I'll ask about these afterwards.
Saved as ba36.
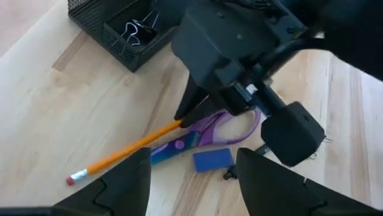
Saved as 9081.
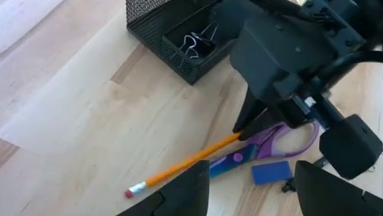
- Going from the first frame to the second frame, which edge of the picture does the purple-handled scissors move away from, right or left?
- left
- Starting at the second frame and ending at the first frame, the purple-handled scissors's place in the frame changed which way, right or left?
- left
